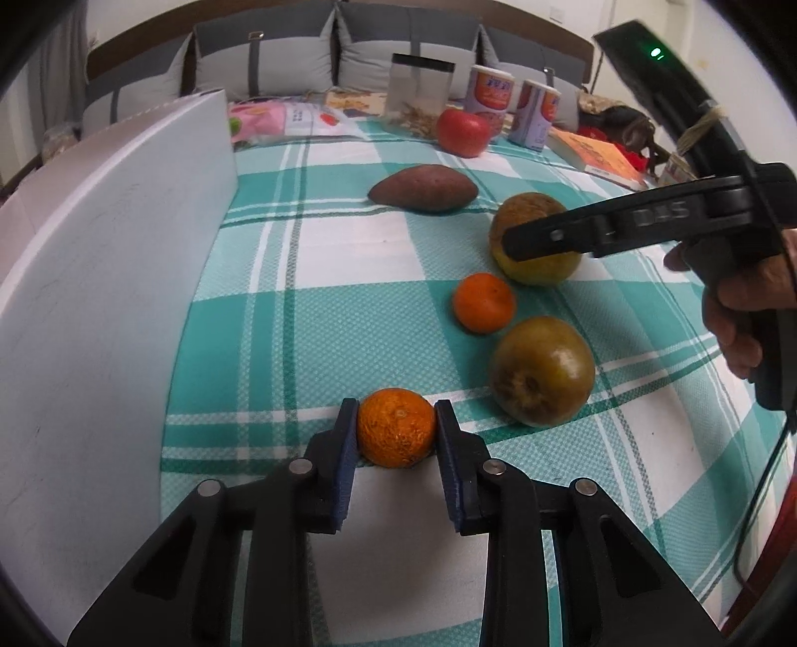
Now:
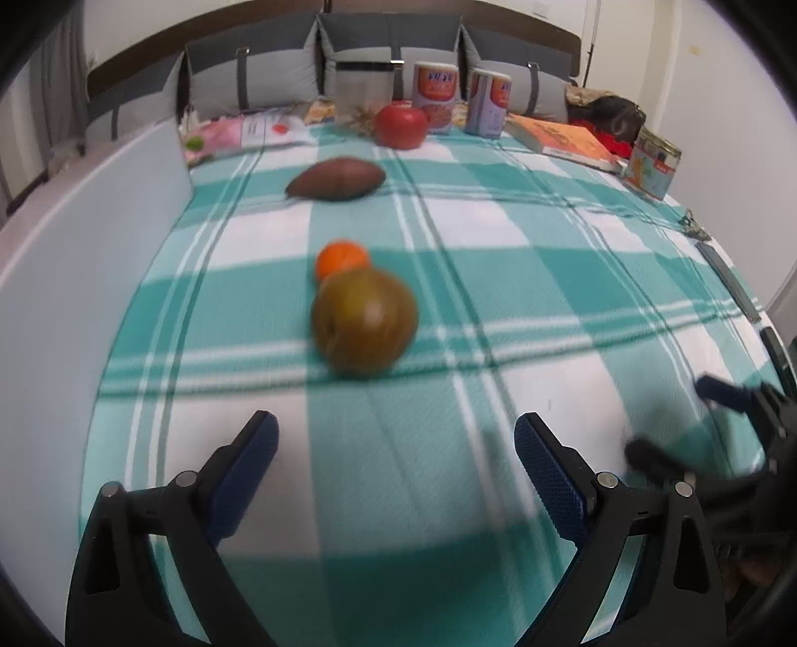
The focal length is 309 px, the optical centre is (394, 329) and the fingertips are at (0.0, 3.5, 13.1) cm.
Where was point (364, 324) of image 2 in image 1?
[571, 384]
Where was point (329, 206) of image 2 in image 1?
[421, 219]
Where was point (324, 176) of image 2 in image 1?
[417, 186]
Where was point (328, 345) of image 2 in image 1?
[524, 402]
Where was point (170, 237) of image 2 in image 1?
[220, 238]
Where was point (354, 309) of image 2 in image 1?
[561, 370]
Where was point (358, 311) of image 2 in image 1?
[564, 371]
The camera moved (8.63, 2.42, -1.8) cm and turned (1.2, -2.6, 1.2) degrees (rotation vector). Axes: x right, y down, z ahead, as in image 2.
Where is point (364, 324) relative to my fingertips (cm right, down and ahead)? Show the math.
Match in image 1: (571, 384)
Lens distortion: too large to triangulate
Depth by eye: about 12.0 cm
Right of the camera = (x - centre x) * depth / focal length = (364 - 394) * 12.0 / 309 = -1.2 cm
Down from the camera = (y - centre y) * depth / focal length = (324 - 329) * 12.0 / 309 = -0.2 cm
From the fingertips = (right, down, depth) - fingertips = (-1.2, -0.2, 12.0) - (0.0, 3.5, 13.1) = (-1.2, -3.7, -1.1) cm
Would closing now pinch that exact spot? no
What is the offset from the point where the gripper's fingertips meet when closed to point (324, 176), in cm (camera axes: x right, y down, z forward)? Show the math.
Match in image 1: (417, 186)
Lens distortion: too large to triangulate
Depth by eye: about 23.2 cm
Right of the camera: about -5.9 cm
Down from the camera: about -12.9 cm
From the fingertips = (right, down, depth) - fingertips = (-5.9, -12.9, 23.2) - (0.0, 3.5, 13.1) = (-5.9, -16.4, 10.1) cm
Would closing now pinch that exact spot? no
